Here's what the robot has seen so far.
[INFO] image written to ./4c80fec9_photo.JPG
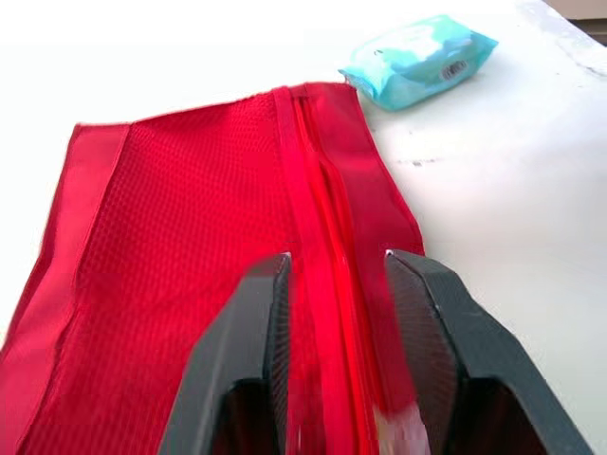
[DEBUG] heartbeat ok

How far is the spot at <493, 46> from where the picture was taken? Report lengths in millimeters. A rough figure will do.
Depth: 230 mm.

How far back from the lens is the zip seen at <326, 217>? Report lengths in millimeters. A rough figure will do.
152 mm from the camera.

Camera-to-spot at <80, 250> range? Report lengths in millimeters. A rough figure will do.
171 mm, roughly.

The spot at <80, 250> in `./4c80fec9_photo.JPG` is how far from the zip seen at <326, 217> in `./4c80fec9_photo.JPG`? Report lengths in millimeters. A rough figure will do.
roughly 115 mm

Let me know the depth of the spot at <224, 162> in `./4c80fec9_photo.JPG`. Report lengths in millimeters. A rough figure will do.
The camera is 205 mm from the spot at <224, 162> in `./4c80fec9_photo.JPG`.

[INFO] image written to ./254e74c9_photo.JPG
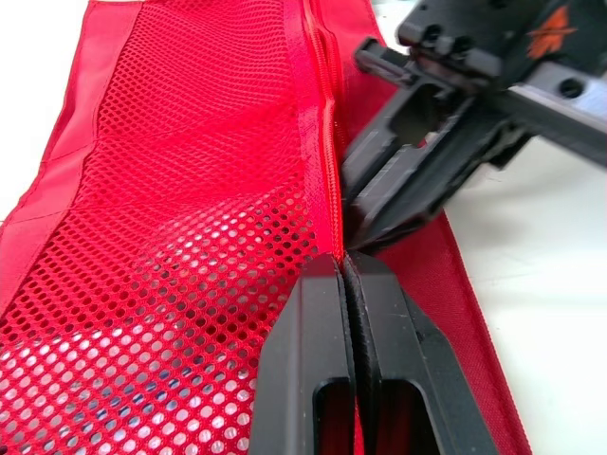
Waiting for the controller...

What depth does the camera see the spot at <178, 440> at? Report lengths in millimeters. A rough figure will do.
I'd say 101 mm.

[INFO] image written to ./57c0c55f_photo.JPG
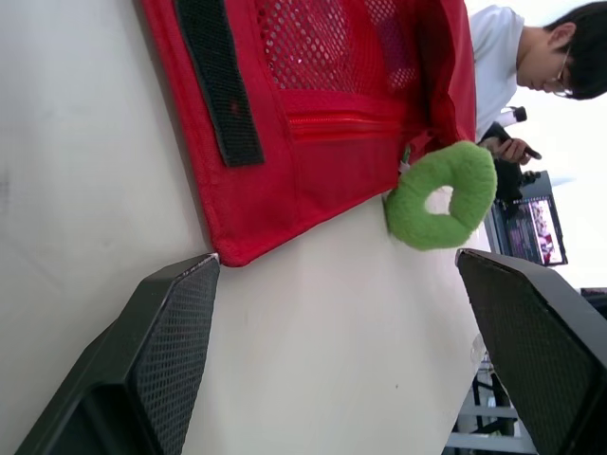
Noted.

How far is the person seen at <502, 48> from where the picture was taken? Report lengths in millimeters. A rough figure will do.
950 mm, roughly.

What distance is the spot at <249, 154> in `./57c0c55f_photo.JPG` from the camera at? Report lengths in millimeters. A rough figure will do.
Somewhere near 117 mm.

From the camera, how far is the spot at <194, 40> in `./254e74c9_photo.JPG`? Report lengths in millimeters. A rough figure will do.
It's 213 mm away.

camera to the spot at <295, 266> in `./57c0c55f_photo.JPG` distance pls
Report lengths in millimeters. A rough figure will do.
139 mm from the camera.

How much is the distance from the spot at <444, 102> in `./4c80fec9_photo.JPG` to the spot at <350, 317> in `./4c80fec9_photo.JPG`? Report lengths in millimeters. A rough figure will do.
~178 mm

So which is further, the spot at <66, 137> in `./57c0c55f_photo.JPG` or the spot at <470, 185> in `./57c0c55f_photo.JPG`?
The spot at <470, 185> in `./57c0c55f_photo.JPG`.

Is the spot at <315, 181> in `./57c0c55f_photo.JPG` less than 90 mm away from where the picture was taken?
no

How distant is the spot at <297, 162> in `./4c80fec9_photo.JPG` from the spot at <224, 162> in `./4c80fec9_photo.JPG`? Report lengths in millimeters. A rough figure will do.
Around 46 mm.

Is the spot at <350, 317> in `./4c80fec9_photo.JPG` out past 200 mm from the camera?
no

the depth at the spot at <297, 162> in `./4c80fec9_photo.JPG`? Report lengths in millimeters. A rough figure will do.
The spot at <297, 162> in `./4c80fec9_photo.JPG` sits about 183 mm away.

